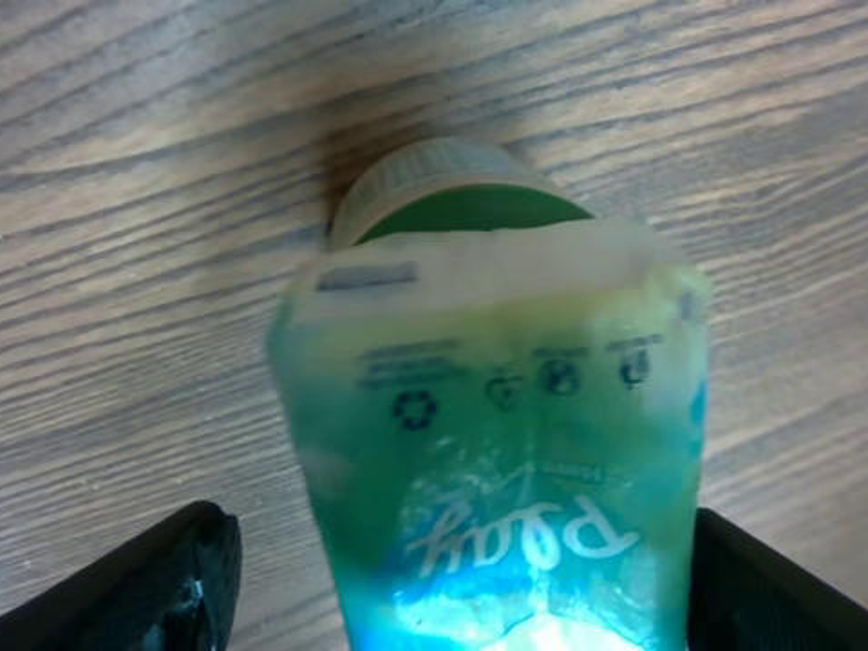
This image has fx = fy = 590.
gripper-frame offset to the teal packet seen at [489, 353]: right by 0.5 cm, up by 4.1 cm and back by 1.5 cm
